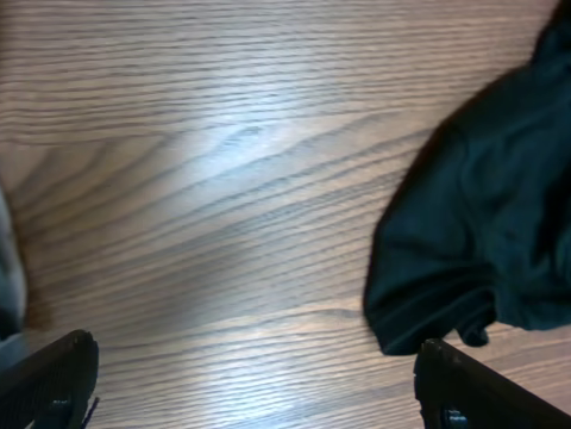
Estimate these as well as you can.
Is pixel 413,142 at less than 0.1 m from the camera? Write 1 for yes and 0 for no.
0
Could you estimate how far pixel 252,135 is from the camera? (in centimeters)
23.5 cm
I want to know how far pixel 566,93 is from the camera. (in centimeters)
27.6 cm
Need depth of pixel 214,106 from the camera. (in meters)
0.227 m
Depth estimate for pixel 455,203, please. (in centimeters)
27.3 cm
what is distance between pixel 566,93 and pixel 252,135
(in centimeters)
21.9 cm
